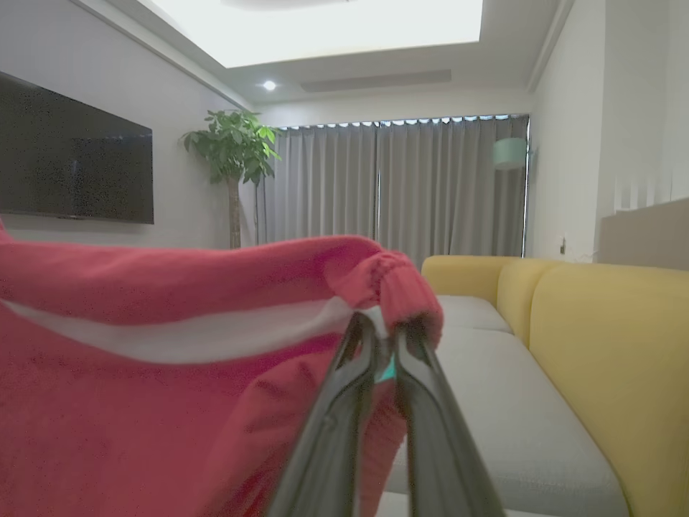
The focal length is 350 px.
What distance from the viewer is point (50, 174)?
2.180 m

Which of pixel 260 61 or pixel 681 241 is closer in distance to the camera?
pixel 681 241

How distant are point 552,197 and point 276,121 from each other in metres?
3.093

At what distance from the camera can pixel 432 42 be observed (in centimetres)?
291.3

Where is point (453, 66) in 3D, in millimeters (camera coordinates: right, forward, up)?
(1004, 3265, 1756)

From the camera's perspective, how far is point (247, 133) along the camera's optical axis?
11.111ft

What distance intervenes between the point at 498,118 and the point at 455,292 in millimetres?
1966

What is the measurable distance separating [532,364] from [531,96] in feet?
10.843

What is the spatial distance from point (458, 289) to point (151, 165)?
2.541 meters

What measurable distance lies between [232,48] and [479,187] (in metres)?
2.534

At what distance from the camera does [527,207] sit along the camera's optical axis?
3.389 m

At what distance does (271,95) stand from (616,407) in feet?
14.218

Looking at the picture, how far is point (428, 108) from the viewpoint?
3.739m

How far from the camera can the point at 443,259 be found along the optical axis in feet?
9.455

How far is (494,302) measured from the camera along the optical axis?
2637mm

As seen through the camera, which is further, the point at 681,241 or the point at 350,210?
the point at 350,210

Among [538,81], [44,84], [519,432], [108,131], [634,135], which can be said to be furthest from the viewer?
[538,81]

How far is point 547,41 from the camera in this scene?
254.6 centimetres

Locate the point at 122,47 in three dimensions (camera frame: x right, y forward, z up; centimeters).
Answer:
(-156.4, 271.7, 148.7)

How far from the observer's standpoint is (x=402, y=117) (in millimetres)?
3818

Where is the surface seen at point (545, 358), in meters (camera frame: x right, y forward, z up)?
(0.702, 1.143, -0.349)

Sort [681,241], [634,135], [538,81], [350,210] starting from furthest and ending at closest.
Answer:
1. [350,210]
2. [538,81]
3. [634,135]
4. [681,241]

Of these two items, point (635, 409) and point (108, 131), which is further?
point (108, 131)
